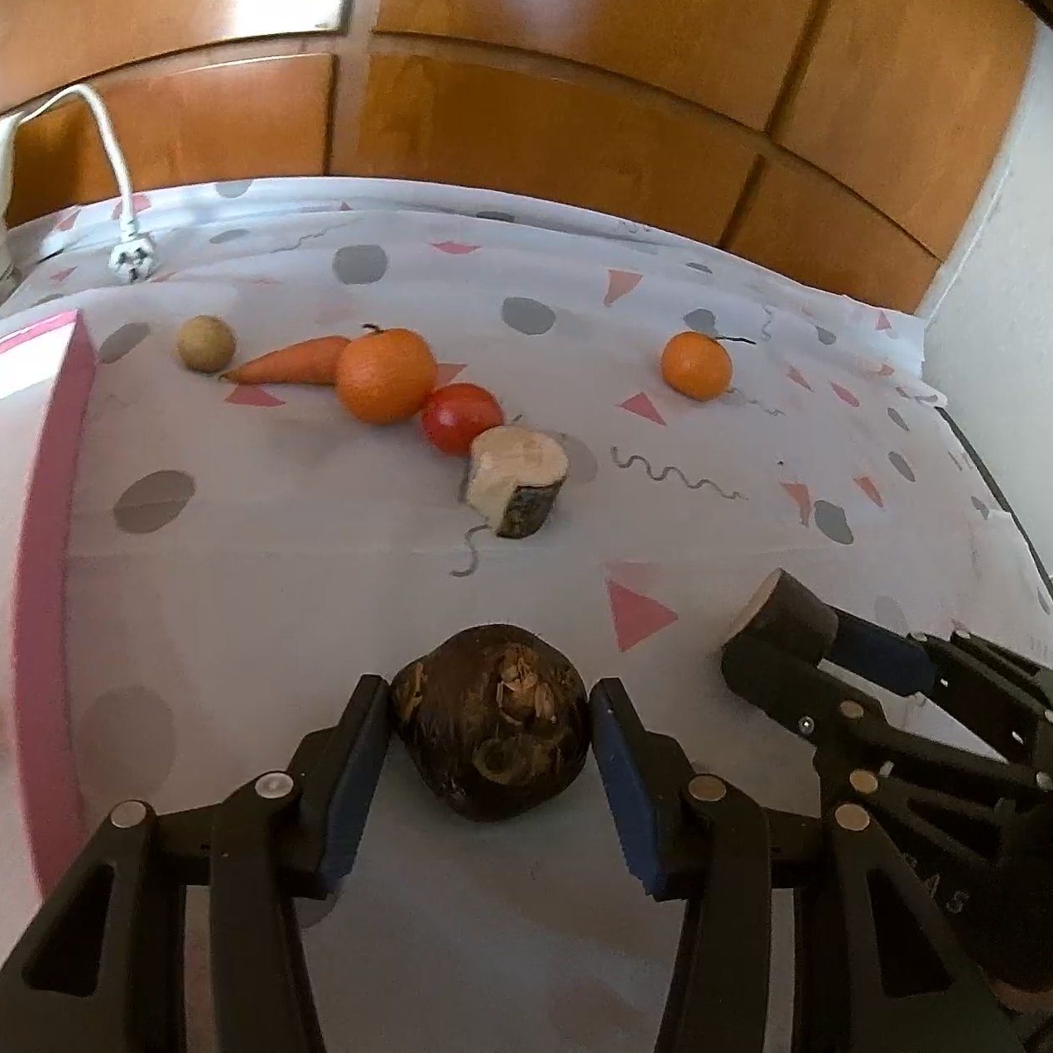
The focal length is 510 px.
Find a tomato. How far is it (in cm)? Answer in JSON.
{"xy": [461, 417], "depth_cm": 17.2}
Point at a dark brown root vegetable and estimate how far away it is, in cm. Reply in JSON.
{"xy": [497, 722], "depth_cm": 10.2}
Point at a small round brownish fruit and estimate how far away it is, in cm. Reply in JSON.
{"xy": [205, 341], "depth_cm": 17.7}
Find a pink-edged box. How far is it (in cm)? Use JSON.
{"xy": [50, 556], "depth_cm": 11.0}
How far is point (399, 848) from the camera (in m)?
0.10
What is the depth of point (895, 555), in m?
0.22
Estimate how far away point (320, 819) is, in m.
0.07
